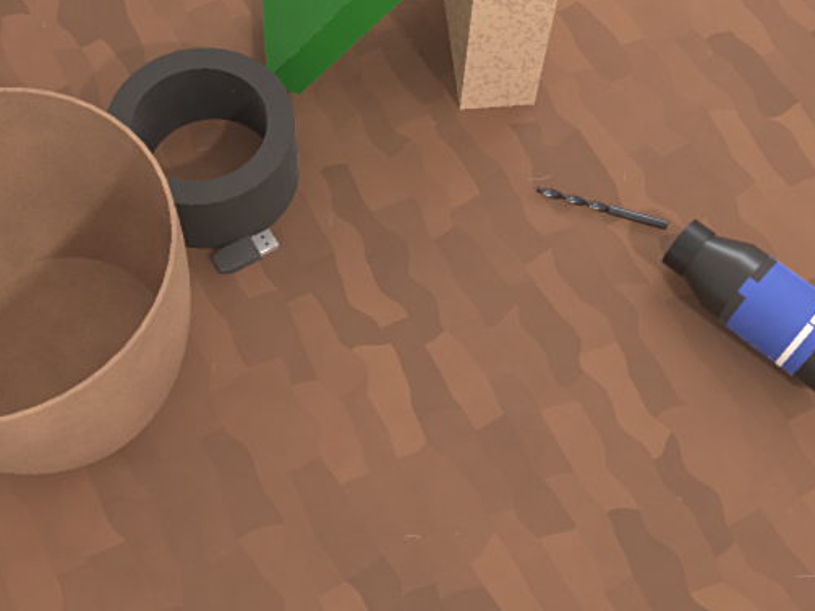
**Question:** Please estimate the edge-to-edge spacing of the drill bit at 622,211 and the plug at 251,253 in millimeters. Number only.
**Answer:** 155

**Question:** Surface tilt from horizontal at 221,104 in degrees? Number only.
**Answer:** 90

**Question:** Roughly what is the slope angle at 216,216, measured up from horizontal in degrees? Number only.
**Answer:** 90

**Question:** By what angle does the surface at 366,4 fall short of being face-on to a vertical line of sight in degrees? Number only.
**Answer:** 90

